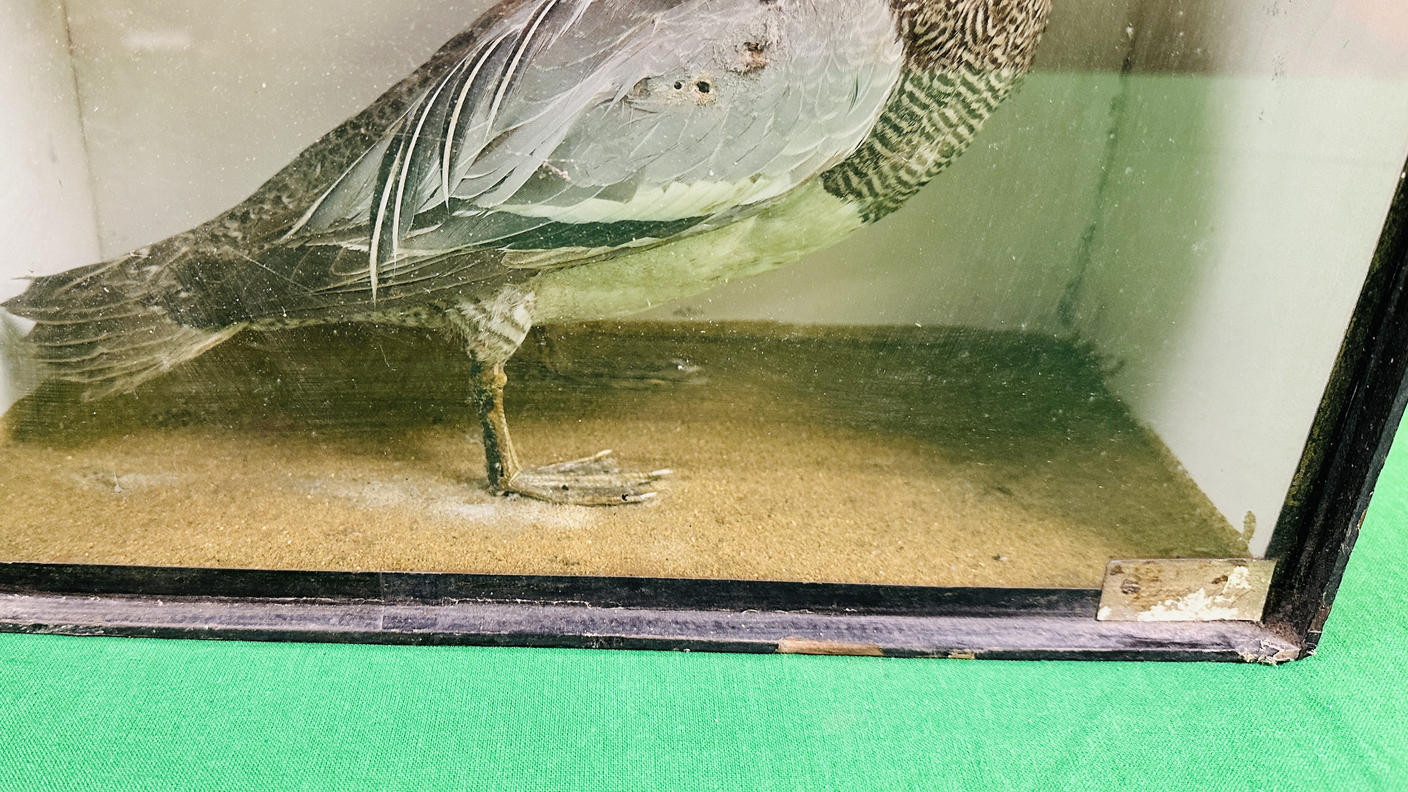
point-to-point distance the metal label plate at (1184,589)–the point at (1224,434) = 40 mm.
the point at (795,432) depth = 282 mm.
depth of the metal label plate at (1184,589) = 268 mm.
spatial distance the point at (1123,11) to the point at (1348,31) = 46 mm.
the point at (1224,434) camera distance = 276 mm.
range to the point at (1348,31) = 235 mm.
